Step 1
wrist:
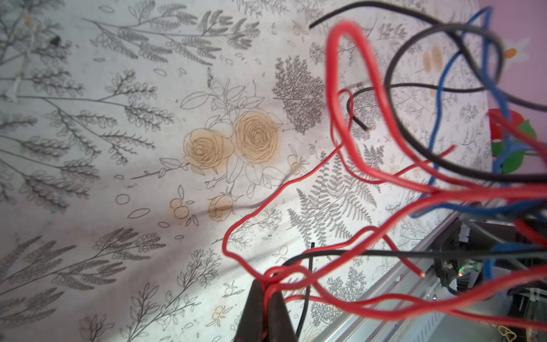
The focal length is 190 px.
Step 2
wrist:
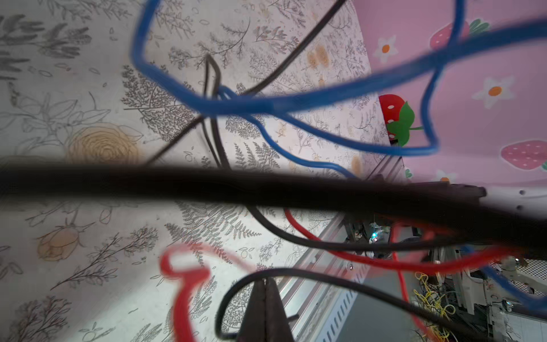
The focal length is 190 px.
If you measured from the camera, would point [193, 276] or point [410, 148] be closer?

Point [193, 276] is nearer the lens.

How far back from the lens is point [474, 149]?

That's 47.5 centimeters.

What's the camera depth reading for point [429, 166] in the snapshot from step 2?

Close to 55.0 centimeters.

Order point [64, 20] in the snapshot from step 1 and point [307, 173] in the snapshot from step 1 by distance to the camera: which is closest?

Point [64, 20] in the snapshot from step 1, it seems.

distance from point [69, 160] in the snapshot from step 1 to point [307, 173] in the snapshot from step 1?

My estimate is 15.9 centimeters.

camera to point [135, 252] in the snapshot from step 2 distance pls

About 13.9 centimeters from the camera.

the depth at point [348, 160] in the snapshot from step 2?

Roughly 36.5 centimeters.

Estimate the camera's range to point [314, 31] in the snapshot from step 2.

Around 33.8 centimeters.

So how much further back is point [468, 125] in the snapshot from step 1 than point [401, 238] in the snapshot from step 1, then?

Close to 11.9 centimeters.

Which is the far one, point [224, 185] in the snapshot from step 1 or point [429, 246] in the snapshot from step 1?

My answer is point [429, 246] in the snapshot from step 1.

